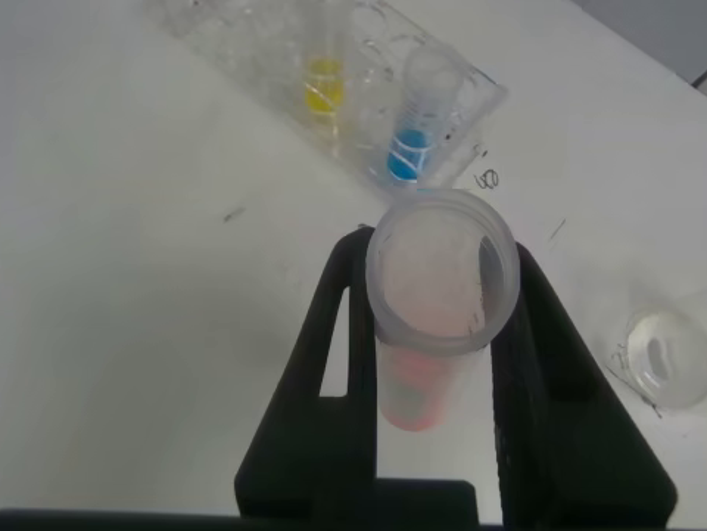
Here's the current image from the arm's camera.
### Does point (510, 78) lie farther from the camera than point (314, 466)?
yes

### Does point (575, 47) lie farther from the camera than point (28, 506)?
yes

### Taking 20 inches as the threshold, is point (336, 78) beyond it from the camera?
no

